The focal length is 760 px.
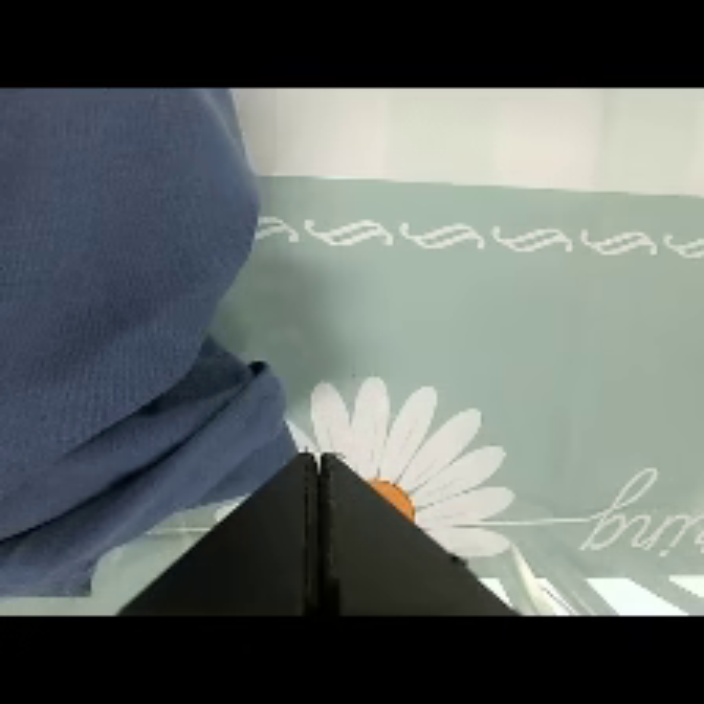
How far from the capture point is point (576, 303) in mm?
290

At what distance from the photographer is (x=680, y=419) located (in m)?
0.309

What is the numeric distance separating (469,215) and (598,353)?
77mm

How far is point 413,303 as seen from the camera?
0.915ft

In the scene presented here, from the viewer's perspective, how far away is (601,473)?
309 mm

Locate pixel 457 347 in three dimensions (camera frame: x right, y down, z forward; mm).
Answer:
(49, -6, 286)

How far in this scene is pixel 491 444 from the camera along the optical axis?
0.298m

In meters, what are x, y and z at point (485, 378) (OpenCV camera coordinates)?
(0.061, 0.006, 0.291)

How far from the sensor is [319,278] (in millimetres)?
271

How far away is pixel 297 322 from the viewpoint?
27.3cm

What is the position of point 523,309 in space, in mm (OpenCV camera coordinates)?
(74, -21, 287)

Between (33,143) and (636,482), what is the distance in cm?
25.9

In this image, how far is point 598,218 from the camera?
28.3 centimetres

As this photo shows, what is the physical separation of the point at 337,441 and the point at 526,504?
0.276 feet

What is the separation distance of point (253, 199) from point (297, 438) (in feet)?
0.302

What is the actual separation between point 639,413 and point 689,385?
0.024 metres

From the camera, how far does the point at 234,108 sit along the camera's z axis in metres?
0.248

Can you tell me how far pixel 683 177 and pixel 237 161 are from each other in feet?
0.557
